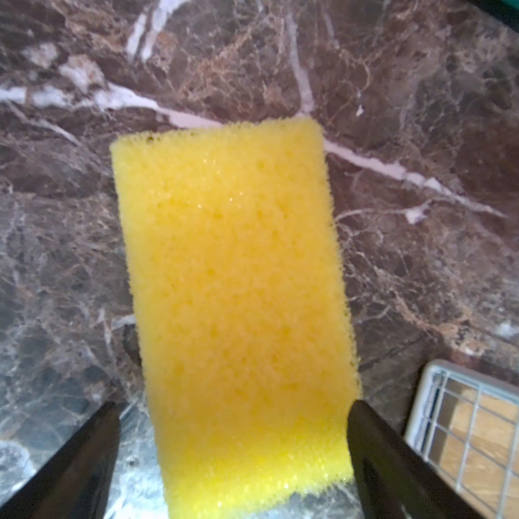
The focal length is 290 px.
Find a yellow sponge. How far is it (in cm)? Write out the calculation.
Position in the image: (248, 355)
Edges: (138, 332), (346, 301)
Span in pixels = sqrt((346 - 138)^2 + (332 - 301)^2) = 210 px
Actual span ≈ 6.8 cm
Distance = focal length * actual span / span in pixels = 290 * 6.8 / 210 = 9.4 cm
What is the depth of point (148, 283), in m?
0.09
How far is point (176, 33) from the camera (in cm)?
10.9
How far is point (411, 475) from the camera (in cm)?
6.4
